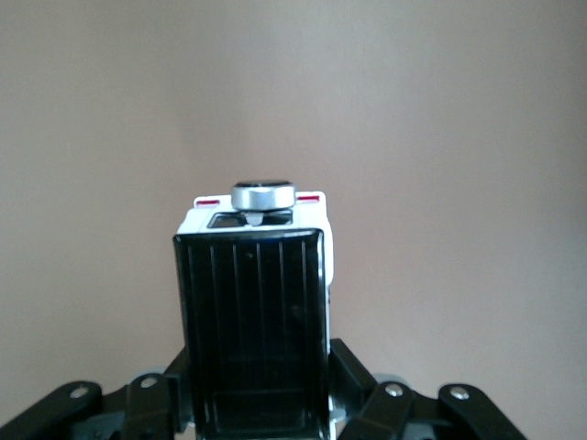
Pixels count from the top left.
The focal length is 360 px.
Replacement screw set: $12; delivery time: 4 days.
Operator: From this vantage point, how far off is the point at (257, 322)? Roughly is fine.
Robot: I'd estimate 107 mm.
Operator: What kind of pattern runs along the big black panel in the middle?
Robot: It has straight ridges running along its length.
Operator: Looking from the camera, how much further away is point (267, 147) than point (478, 413)? Roughly is fine.
Robot: Looks like 229 mm.
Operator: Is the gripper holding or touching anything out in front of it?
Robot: No, I can't see it holding or touching any object.
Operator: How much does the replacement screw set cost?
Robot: The replacement screw set costs $12.
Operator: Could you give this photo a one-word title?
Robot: Gripper
